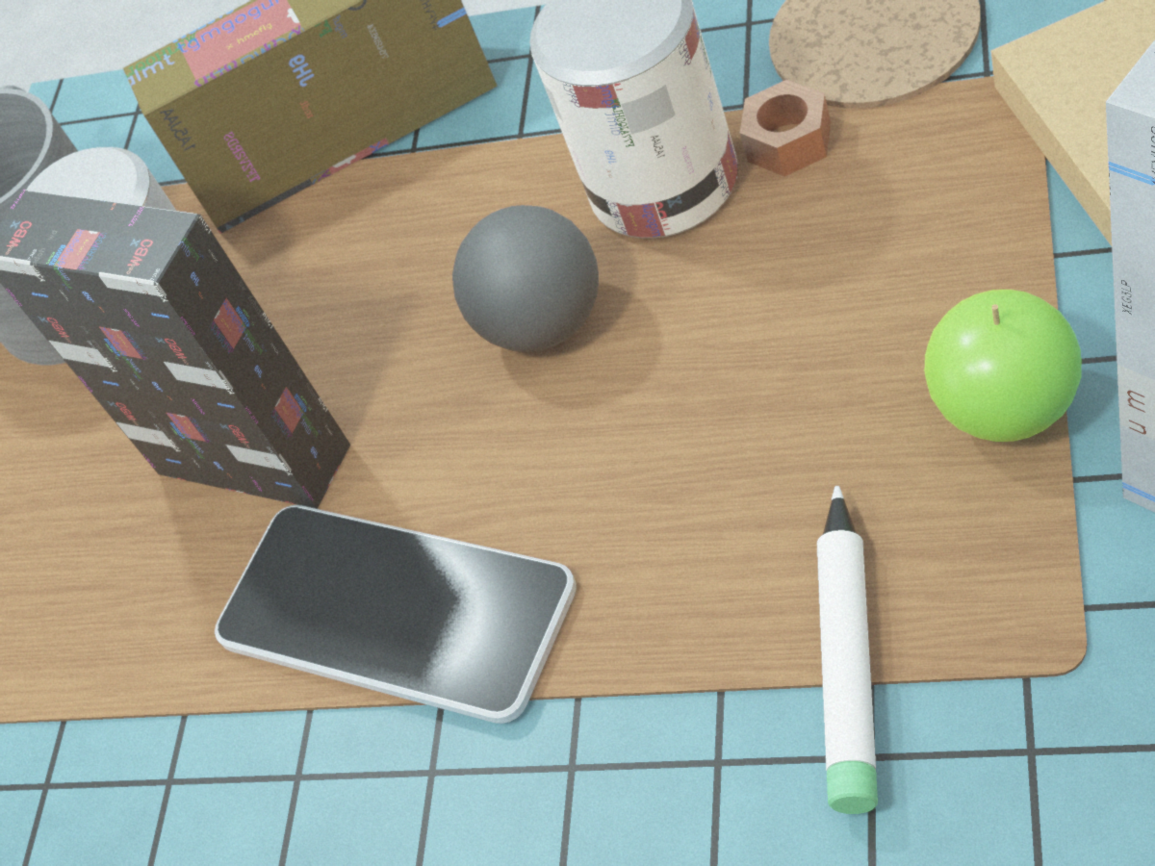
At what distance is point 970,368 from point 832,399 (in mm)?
85

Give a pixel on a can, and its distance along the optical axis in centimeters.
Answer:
(637, 111), 77.7 centimeters

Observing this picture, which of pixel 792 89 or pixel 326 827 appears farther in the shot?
pixel 792 89

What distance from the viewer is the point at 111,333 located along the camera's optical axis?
2.406 ft

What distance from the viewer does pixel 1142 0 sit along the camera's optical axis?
2.681 feet

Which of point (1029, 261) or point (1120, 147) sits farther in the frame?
point (1029, 261)

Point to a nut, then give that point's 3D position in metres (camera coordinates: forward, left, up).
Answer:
[781, 113], at (0.862, -0.099, 0.155)

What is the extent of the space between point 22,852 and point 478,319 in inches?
11.78

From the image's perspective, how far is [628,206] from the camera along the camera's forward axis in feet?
2.717

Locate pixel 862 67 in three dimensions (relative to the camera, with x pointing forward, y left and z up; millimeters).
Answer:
(871, -140, 179)

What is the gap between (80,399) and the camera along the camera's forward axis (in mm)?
891

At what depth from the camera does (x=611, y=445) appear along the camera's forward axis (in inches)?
30.94

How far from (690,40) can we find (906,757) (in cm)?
32.0

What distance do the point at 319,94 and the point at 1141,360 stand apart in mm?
450

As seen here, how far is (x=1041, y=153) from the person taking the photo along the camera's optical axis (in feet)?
2.674

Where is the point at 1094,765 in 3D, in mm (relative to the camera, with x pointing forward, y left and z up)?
(648, -188, -121)

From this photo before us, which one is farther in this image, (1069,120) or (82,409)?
(82,409)

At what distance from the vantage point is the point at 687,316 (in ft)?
2.678

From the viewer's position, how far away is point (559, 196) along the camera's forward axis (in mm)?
882
